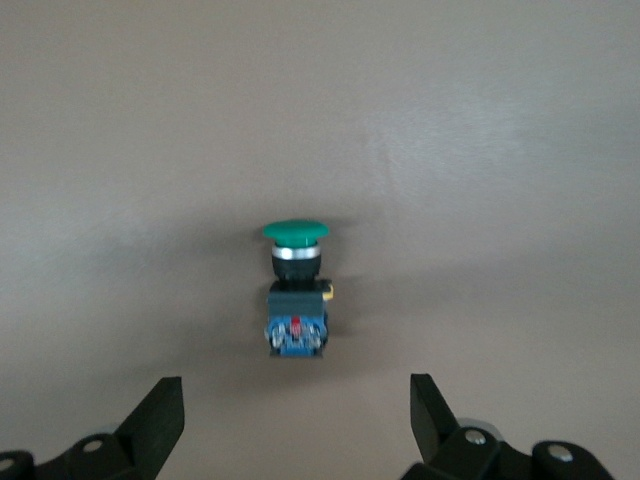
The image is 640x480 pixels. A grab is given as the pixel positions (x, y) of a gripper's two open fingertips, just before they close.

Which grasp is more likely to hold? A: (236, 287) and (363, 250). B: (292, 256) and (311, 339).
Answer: A

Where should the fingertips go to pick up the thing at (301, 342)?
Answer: [[257, 284], [349, 281]]

